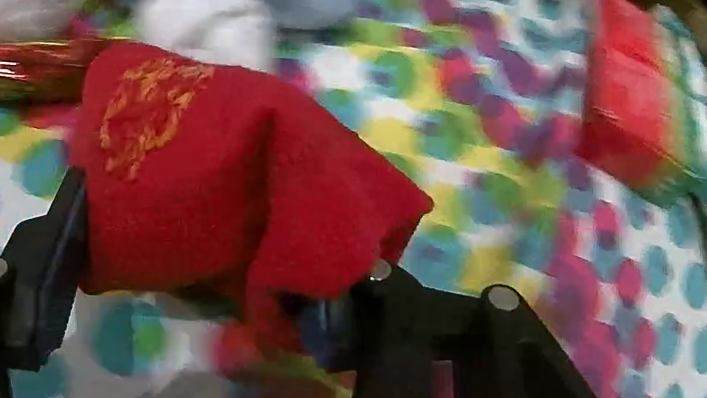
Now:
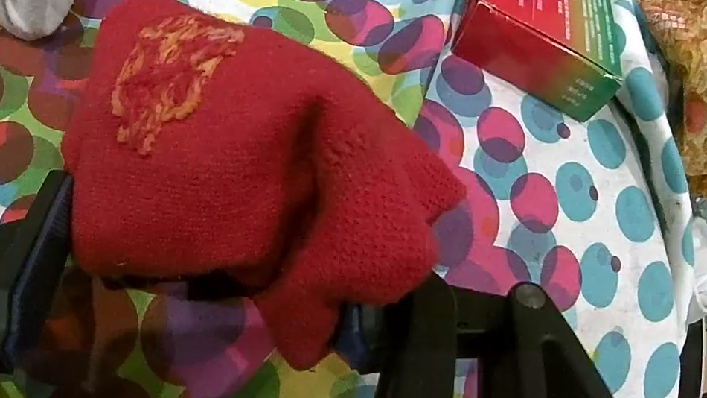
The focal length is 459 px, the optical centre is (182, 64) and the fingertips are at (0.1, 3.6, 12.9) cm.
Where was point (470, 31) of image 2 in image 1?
[589, 135]
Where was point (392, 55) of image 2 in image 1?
[533, 158]
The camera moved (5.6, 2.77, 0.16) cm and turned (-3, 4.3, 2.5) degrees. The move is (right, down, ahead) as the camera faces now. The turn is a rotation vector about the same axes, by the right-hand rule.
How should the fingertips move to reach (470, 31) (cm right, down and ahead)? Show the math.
Same point in image 1: (589, 135)
Lens distortion: too large to triangulate
Depth ≈ 14.7 cm
Right of the camera ≈ 10.8 cm
Down from the camera ≈ -1.2 cm
From the fingertips = (right, down, depth) − fingertips = (10.8, -1.2, 14.7) − (0.1, 3.6, 12.9) = (10.7, -4.8, 1.8) cm
Would the fingertips close on that exact spot? no
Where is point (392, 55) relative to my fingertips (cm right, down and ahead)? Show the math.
Same point in image 1: (533, 158)
Lens distortion: too large to triangulate
Depth ≈ 15.0 cm
Right of the camera ≈ 7.4 cm
Down from the camera ≈ -0.3 cm
From the fingertips = (right, down, depth) − fingertips = (7.4, -0.3, 15.0) − (0.1, 3.6, 12.9) = (7.3, -3.9, 2.1) cm
Would the fingertips close on that exact spot? no
